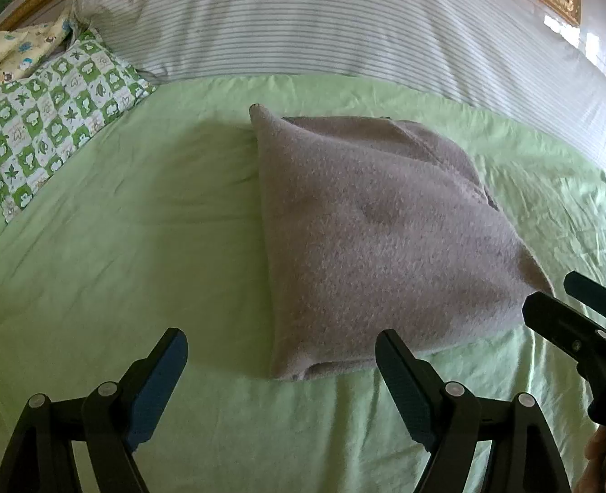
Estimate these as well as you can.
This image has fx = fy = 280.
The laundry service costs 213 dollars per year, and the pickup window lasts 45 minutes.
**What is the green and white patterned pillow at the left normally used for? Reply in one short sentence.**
It is normally used to rest the head on while lying down.

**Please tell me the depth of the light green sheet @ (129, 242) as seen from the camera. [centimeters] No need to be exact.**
About 24 cm

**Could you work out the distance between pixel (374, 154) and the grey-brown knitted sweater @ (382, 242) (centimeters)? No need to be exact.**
About 10 cm

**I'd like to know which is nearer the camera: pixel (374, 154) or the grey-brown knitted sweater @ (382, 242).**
The grey-brown knitted sweater @ (382, 242)

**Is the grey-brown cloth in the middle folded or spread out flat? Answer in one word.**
Folded

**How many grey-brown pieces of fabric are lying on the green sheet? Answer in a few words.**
Just one piece.

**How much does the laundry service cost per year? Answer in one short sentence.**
The laundry service costs 213 dollars per year.

